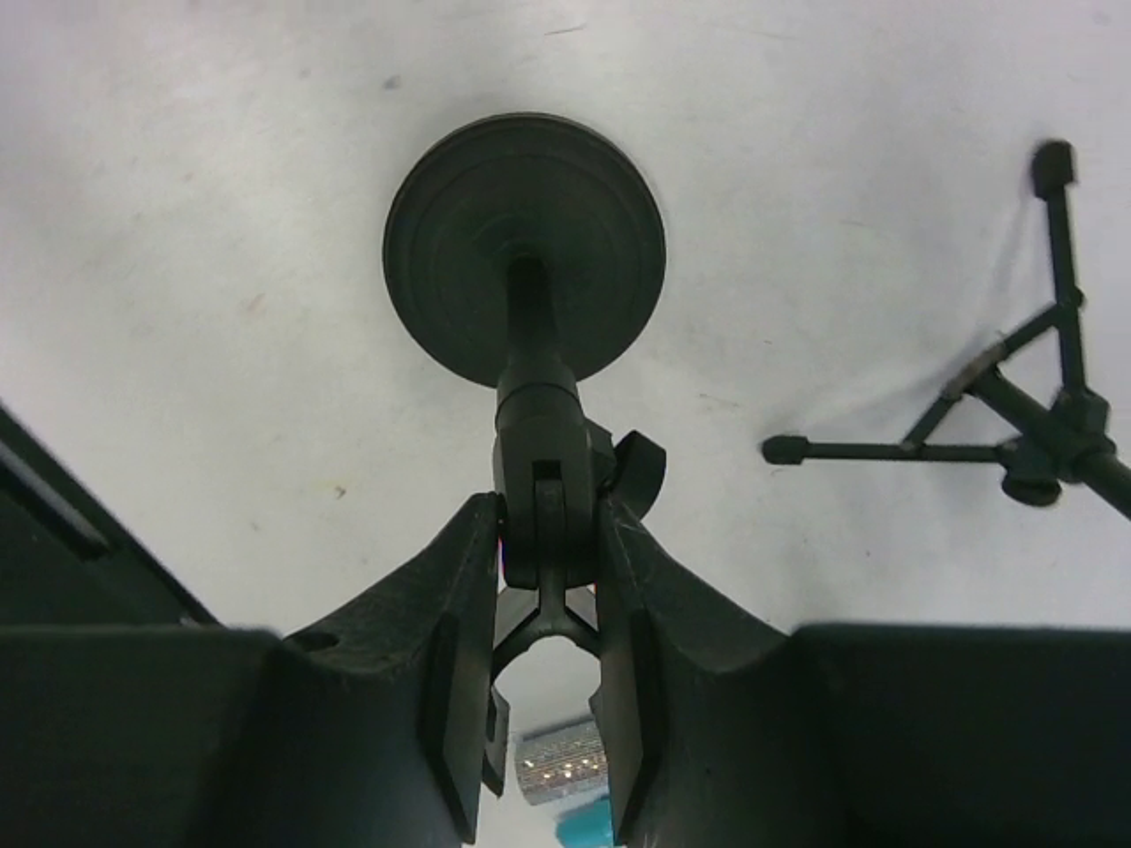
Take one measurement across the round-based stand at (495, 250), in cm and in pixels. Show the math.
True size ≈ 11.2 cm
Edge pixels: (383, 260), (663, 237)
Size in the image = √((663 − 383)² + (260 − 237)²) = 281 px
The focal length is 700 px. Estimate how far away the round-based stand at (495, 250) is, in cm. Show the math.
Distance from the camera = focal length × true size ÷ size in the image = 700 × 11.2 ÷ 281 = 27.9 cm
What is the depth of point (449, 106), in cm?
26.2
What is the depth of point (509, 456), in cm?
14.4
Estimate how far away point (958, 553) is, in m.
0.412
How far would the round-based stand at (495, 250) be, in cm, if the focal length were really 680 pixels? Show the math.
Distance from the camera = focal length × true size ÷ size in the image = 680 × 11.2 ÷ 281 = 27.1 cm
